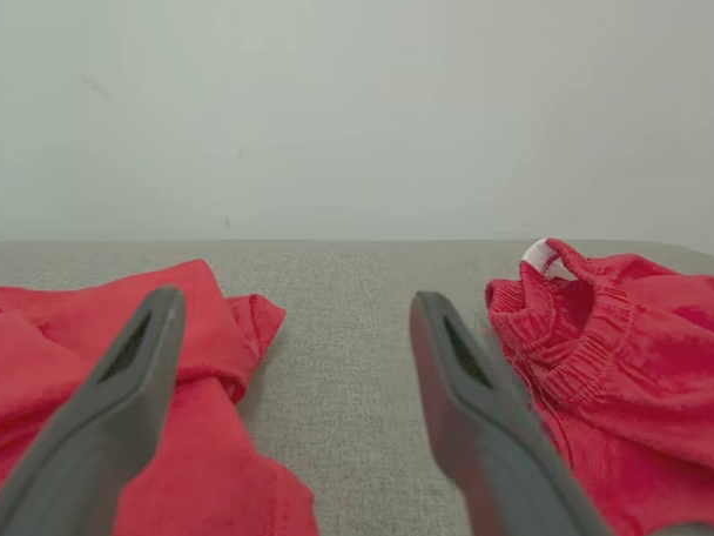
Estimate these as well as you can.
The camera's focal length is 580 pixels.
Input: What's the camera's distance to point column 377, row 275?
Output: Measured from the camera, point column 377, row 275 is 40.2 cm away.
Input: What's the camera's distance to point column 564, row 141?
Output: Measured from the camera, point column 564, row 141 is 66.4 cm away.
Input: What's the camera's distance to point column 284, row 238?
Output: Measured from the camera, point column 284, row 238 is 71.3 cm away.
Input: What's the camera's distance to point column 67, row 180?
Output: Measured from the camera, point column 67, row 180 is 68.3 cm away.
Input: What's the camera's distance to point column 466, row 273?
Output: Measured from the camera, point column 466, row 273 is 39.8 cm away.
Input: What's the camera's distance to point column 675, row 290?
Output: Measured from the camera, point column 675, row 290 is 30.1 cm away.
